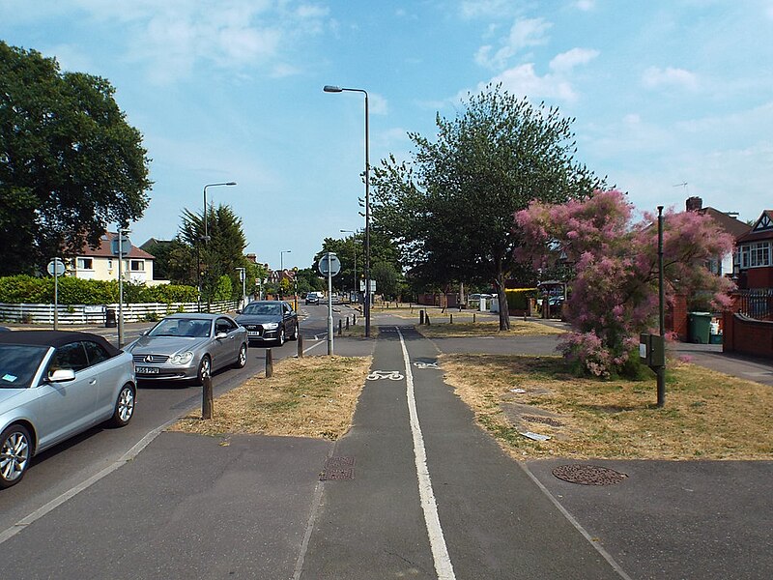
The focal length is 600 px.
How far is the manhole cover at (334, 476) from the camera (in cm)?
637.7
